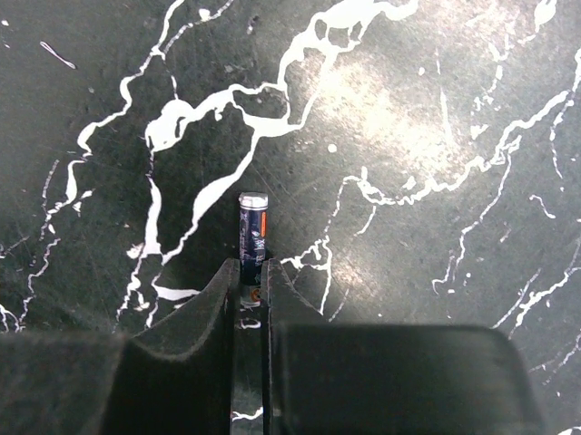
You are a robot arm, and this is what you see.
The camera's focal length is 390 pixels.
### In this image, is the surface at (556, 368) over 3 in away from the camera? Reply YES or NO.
YES

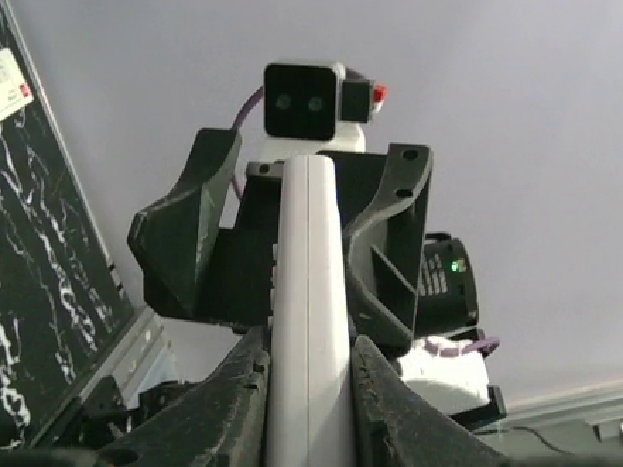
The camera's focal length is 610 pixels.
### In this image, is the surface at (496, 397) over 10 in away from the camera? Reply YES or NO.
YES

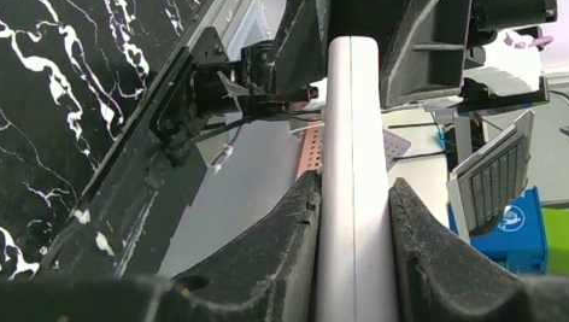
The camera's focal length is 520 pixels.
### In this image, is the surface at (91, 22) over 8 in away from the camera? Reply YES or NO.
YES

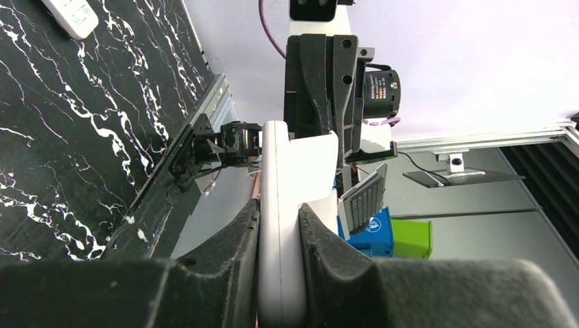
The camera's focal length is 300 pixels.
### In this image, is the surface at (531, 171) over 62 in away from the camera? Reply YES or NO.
YES

